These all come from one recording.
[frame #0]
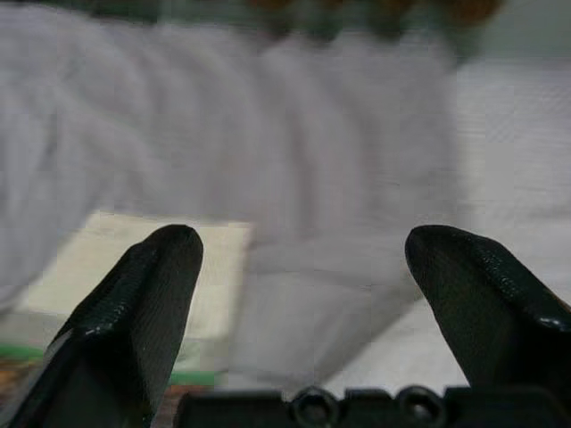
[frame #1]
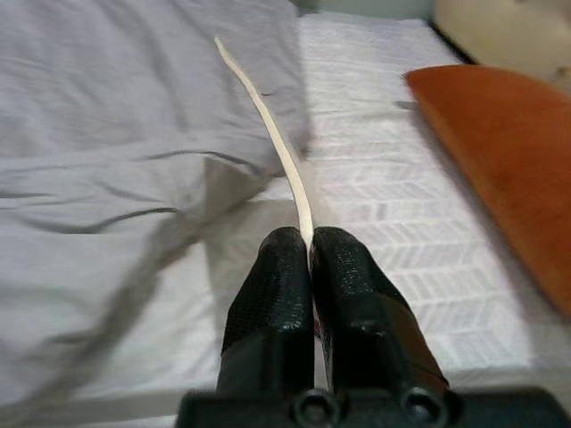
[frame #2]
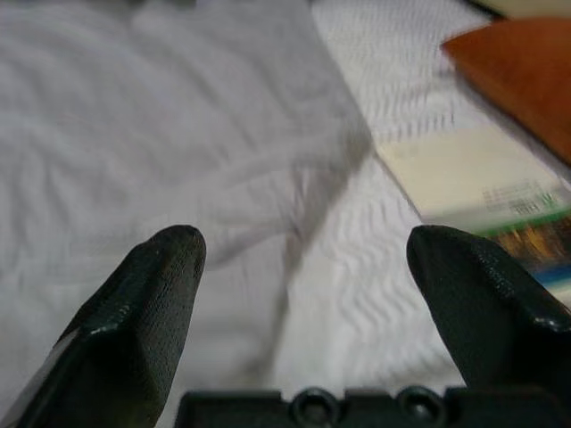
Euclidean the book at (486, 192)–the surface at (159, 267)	48.3 centimetres
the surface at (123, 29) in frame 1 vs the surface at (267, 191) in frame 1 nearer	The surface at (267, 191) in frame 1
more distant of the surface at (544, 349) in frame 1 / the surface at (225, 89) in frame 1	The surface at (225, 89) in frame 1
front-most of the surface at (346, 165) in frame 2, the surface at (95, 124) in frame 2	The surface at (346, 165) in frame 2
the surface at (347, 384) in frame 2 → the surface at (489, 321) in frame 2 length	29.1 centimetres
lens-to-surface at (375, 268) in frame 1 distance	7.5 centimetres
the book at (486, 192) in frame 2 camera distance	46.2 centimetres
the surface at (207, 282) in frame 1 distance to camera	35.7 centimetres
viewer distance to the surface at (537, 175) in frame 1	41.1 centimetres
